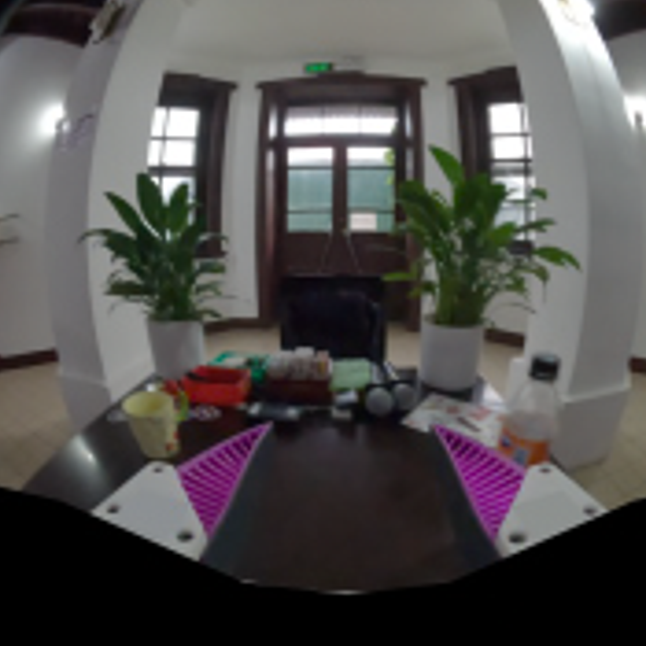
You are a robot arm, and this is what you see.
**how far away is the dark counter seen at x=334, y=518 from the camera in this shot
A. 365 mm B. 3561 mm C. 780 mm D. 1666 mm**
A

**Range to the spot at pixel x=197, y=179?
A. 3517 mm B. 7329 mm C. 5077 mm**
A

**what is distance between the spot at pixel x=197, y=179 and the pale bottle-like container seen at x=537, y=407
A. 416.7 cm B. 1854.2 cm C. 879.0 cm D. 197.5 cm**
A

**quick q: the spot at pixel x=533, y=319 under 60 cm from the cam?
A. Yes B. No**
B

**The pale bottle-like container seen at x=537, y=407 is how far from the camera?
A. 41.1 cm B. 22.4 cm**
B

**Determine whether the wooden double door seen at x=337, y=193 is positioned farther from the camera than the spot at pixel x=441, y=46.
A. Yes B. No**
A

